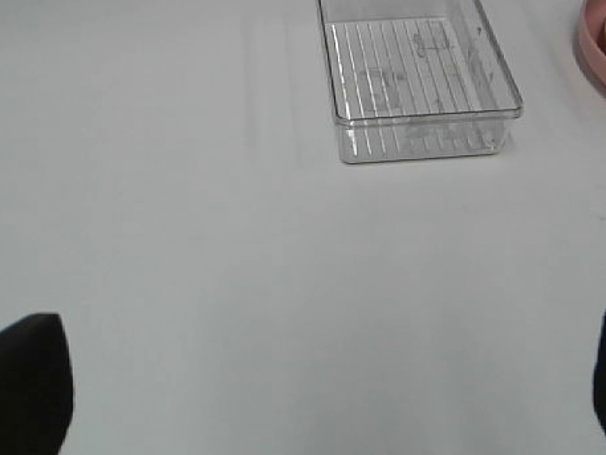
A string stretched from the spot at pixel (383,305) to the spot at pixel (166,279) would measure 139 mm.
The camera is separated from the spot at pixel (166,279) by 425 mm.
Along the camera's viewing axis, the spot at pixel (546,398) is 373 mm out.
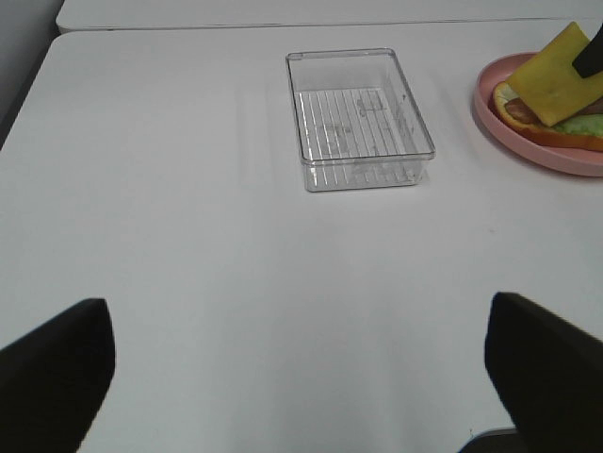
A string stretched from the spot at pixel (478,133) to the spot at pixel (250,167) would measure 271 mm.
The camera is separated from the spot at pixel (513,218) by 468 mm.
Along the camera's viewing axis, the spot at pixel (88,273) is 416 mm out.
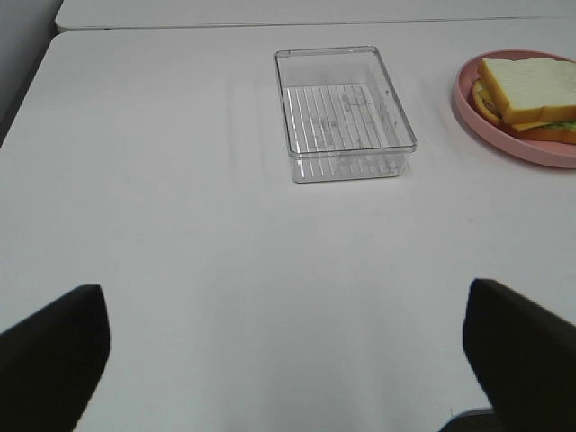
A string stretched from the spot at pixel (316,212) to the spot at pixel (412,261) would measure 106 mm.
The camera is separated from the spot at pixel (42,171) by 489 mm.
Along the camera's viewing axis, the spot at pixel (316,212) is 459 mm out.
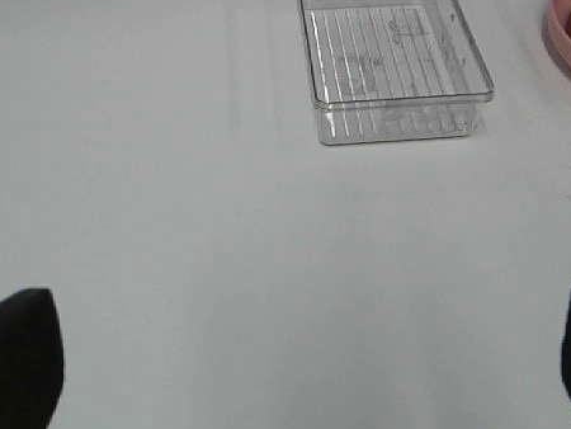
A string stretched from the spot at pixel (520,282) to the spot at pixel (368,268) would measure 99 mm.
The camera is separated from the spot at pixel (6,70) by 535 mm.
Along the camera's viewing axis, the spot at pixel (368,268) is 417 mm out.
